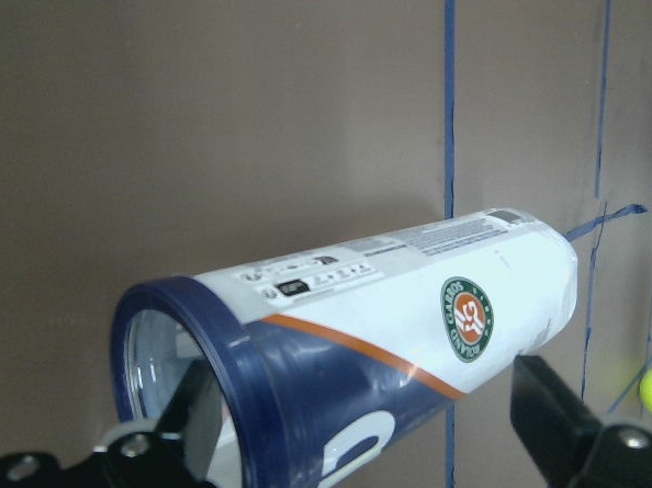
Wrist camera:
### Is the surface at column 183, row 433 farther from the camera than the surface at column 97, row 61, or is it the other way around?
the surface at column 97, row 61

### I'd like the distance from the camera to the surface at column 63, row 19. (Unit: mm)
144mm

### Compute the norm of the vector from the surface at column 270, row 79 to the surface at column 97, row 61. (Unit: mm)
65mm

